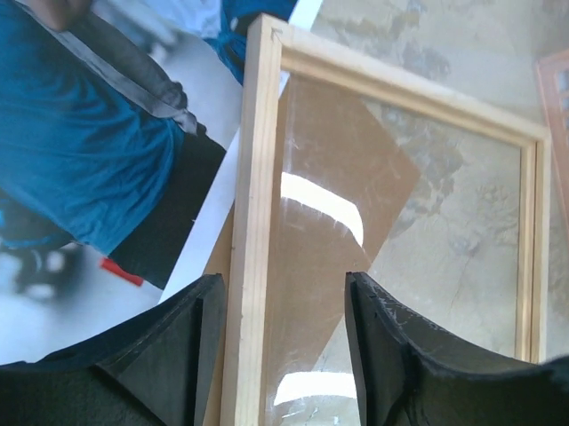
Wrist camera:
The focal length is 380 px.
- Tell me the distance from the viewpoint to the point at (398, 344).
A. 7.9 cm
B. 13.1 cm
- A
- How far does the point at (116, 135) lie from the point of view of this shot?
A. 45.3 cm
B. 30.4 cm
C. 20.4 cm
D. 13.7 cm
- C
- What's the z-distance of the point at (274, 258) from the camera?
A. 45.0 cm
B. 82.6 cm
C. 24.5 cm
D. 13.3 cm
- C
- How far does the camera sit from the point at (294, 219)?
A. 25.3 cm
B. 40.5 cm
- A
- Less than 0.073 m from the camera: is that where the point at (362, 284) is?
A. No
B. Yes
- A
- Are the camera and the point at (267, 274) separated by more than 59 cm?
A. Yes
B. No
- B
